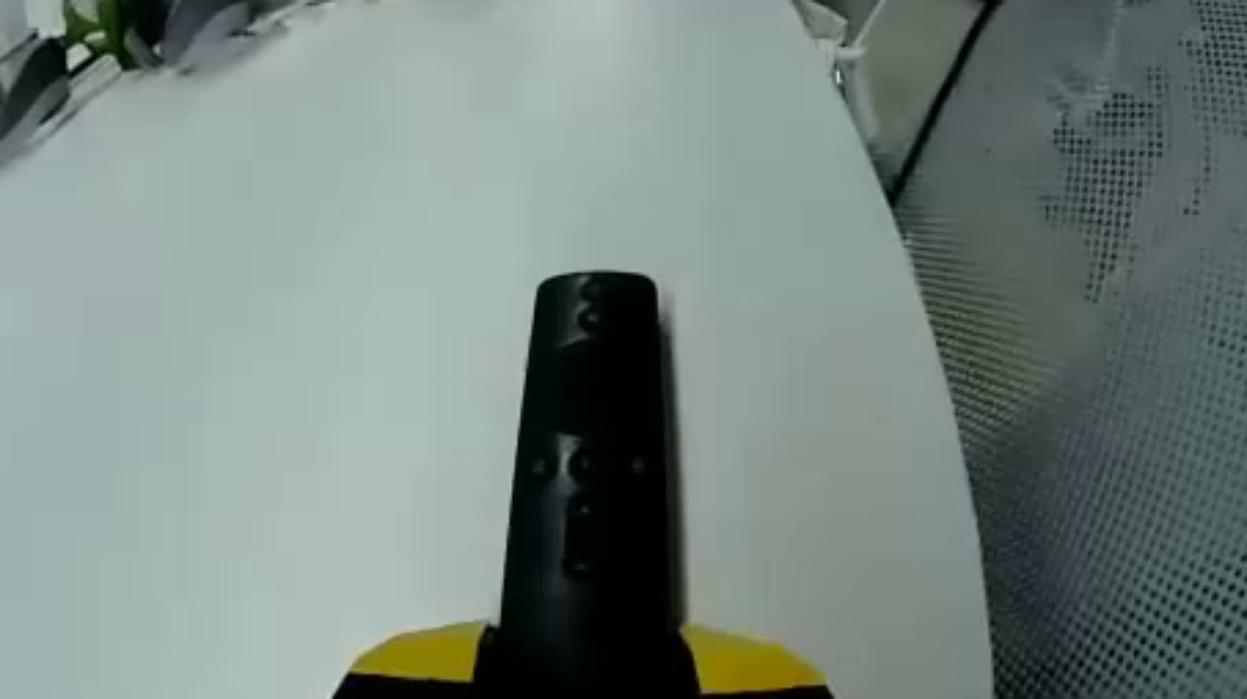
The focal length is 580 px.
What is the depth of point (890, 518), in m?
0.142
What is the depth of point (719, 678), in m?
0.084
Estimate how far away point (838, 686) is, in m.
0.114
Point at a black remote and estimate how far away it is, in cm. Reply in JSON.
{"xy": [576, 664], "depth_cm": 10.0}
